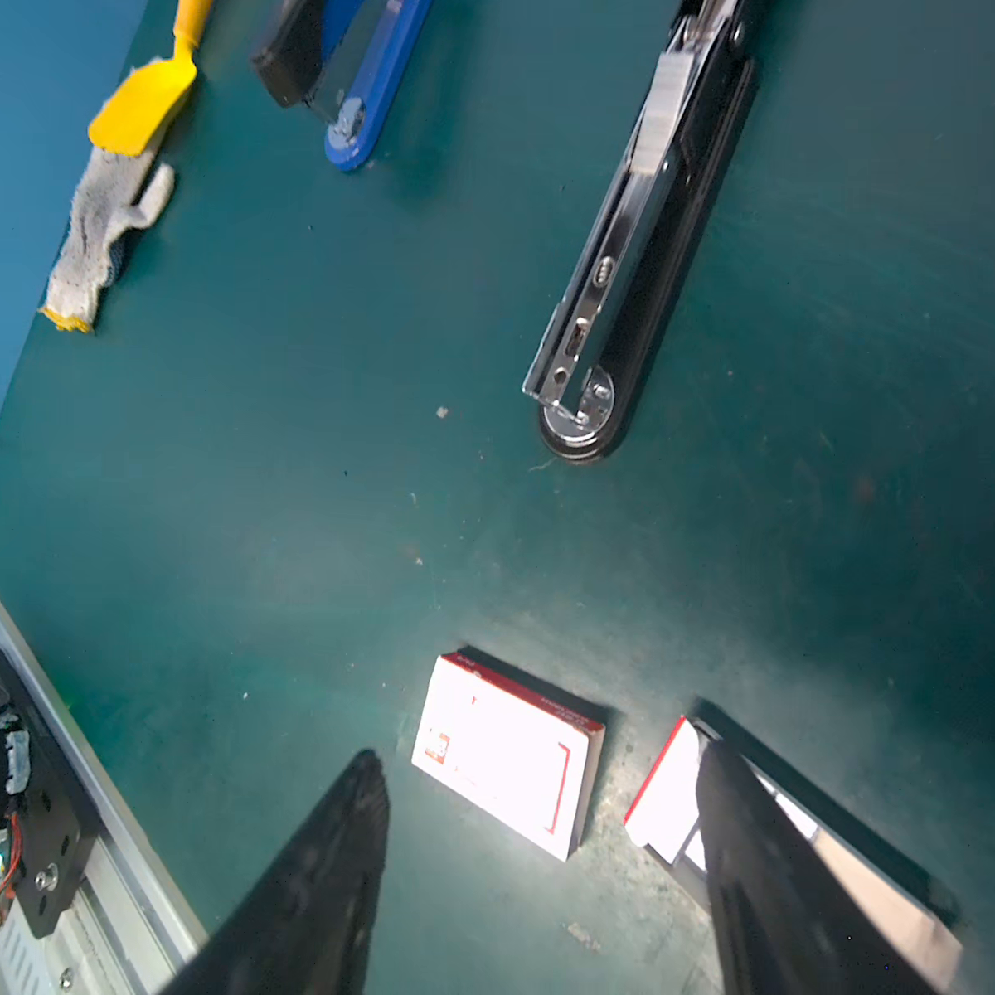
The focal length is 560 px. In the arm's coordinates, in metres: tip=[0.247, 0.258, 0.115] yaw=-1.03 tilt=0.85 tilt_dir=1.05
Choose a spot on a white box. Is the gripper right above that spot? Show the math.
White box: at (502, 740)
Going straight down, the gripper lands at: (680, 693)
Error right in the picture ≈ -0.061 m
Error up in the picture ≈ -0.017 m
Picture right, in the arm's axes = (cos(yaw), sin(yaw)) = (cos(-1.03), sin(-1.03)) = (0.515, -0.857)
Picture up, in the arm's axes = (-sin(yaw), cos(yaw)) = (0.857, 0.515)
Move = error right * picture right + error up * picture up = -0.061 * (0.515, -0.857) + (-0.017) * (0.857, 0.515) = (-0.046, 0.044) m
Goal = tip + move = (0.247, 0.258) + (-0.046, 0.044) = (0.201, 0.302) m
Length of the move = sqrt((-0.046)^2 + 0.044^2) = 0.064 m
Lined up (within 0.02 m)? 0.064 >= 0.02, so no
